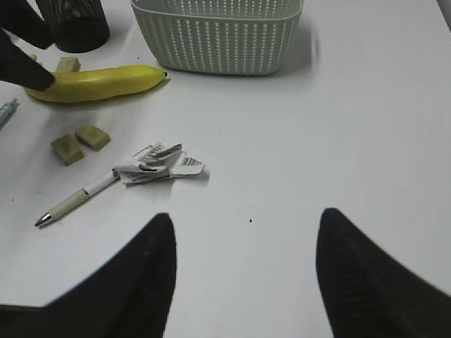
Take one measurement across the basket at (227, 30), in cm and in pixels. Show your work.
Real size ≈ 18.4 cm
Edges: (141, 31), (293, 31)
Apparent size = 293 − 141 = 152 px
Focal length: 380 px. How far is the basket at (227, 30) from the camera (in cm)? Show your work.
Depth = focal length × real size ÷ apparent size = 380 × 18.4 ÷ 152 = 46.0 cm
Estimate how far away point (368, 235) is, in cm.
36.9
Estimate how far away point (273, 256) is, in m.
0.355
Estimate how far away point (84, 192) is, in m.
0.388
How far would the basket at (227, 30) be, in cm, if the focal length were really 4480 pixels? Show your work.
Depth = focal length × real size ÷ apparent size = 4480 × 18.4 ÷ 152 = 542.3 cm
